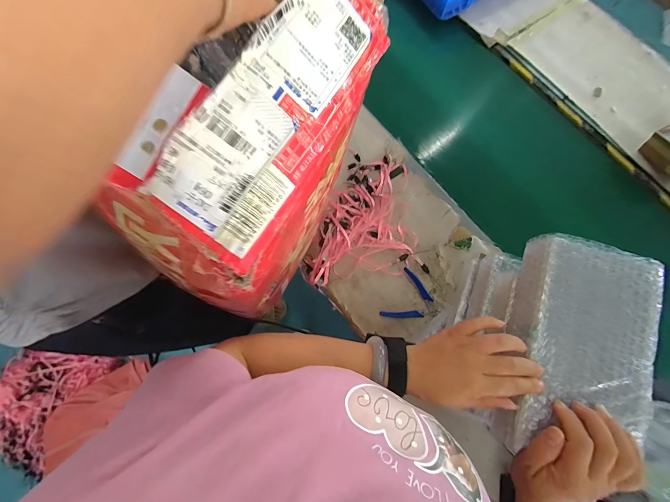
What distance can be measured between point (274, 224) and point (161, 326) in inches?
19.32

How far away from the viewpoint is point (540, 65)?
2.902ft

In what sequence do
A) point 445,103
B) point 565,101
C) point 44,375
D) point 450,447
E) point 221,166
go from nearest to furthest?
1. point 221,166
2. point 450,447
3. point 565,101
4. point 445,103
5. point 44,375

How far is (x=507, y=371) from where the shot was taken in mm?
326

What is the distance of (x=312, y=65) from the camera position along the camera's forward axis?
0.794ft

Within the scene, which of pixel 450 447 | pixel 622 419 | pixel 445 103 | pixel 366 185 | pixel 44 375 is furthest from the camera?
pixel 44 375

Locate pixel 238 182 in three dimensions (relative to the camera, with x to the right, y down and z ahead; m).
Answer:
(-0.068, -0.048, 0.222)

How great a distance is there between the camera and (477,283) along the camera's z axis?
52.7 centimetres

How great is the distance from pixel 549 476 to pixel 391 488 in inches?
7.93

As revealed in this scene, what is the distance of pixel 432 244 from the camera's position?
0.687 metres

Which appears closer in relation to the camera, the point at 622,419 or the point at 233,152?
the point at 233,152

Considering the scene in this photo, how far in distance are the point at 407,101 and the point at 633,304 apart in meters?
1.008

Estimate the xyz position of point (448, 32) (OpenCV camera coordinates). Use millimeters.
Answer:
(348, -672, 973)

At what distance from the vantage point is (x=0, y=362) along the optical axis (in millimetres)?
1496

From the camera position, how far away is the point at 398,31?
42.38 inches

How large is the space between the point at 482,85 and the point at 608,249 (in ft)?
2.484

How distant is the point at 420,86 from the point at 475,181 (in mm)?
407

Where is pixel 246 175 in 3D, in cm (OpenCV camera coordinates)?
(-6.2, -5.3, 22.3)

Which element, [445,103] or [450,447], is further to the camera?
[445,103]

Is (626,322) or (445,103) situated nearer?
(626,322)

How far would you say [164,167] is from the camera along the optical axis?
0.694 feet

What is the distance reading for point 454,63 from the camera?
3.280 ft

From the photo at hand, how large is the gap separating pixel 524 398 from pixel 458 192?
2.592 feet
